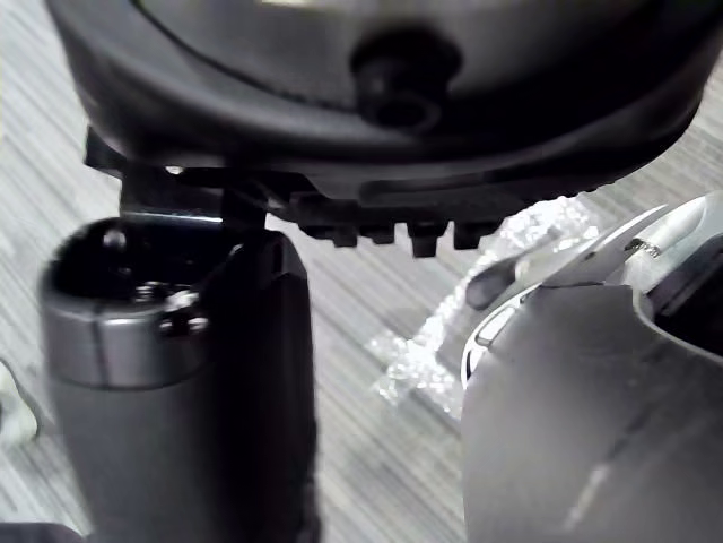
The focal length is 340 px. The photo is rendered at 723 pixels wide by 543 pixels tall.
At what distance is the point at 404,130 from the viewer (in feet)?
0.164

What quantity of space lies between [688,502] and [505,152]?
8.8cm

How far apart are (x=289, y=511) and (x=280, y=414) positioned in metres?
0.019

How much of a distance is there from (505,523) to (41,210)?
100.7 cm

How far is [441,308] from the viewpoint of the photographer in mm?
583

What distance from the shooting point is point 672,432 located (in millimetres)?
83

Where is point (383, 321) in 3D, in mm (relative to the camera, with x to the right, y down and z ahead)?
(27, 78, 604)

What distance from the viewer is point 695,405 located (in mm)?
83

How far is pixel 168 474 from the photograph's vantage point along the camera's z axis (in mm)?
50

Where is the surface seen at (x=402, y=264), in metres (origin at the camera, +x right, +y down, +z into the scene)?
(0.061, -0.024, 0.608)

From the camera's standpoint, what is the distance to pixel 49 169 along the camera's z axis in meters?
0.741

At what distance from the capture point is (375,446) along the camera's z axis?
0.589m

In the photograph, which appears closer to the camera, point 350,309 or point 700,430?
point 700,430

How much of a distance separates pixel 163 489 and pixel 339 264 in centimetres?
58.8

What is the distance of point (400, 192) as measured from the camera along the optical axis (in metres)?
0.065

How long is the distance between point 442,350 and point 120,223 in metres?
0.564

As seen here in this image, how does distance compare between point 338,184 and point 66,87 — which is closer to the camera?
point 338,184

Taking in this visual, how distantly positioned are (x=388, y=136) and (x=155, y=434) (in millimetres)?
52

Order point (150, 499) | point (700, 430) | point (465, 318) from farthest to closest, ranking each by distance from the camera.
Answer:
point (465, 318)
point (700, 430)
point (150, 499)

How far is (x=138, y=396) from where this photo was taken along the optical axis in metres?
0.043

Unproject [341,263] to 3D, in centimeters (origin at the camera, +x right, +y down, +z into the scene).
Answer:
(-4.9, -2.7, 63.6)

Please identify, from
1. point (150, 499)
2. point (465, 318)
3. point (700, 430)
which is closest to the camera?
point (150, 499)
